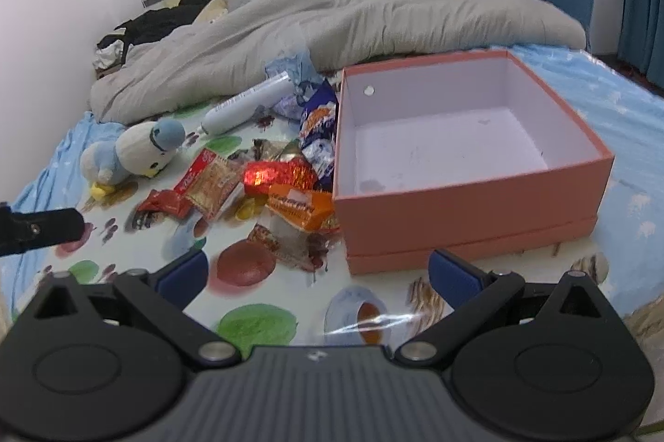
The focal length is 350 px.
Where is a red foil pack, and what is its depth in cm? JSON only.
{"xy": [296, 173], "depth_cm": 49.1}
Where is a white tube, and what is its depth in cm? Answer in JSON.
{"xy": [239, 108], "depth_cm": 71.6}
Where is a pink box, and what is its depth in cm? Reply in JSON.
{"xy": [458, 152], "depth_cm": 51.9}
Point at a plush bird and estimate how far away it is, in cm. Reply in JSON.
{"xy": [147, 146], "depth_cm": 61.4}
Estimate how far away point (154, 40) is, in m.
1.42
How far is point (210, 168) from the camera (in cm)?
59.9
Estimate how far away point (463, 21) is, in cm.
78.5
